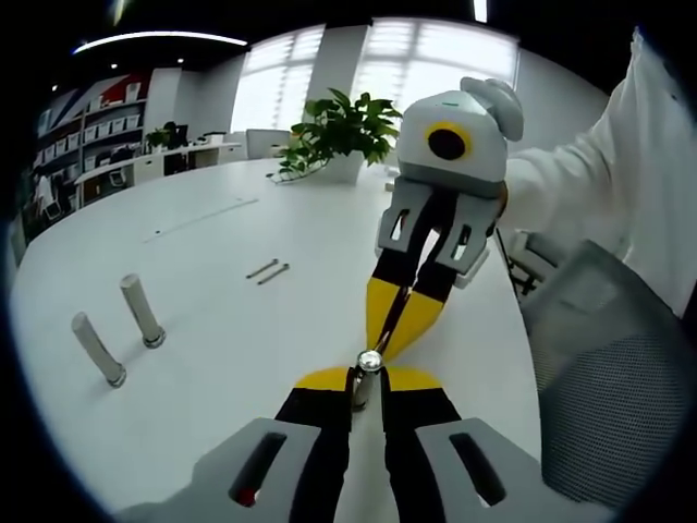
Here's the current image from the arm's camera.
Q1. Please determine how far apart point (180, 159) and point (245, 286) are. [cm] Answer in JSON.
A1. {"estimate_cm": 399.9}

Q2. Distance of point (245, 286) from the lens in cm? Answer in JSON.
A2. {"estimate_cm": 23.3}

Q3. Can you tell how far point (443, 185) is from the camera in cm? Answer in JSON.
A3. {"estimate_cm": 15.1}

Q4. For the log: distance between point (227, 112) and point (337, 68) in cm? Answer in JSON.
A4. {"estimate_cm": 261.0}

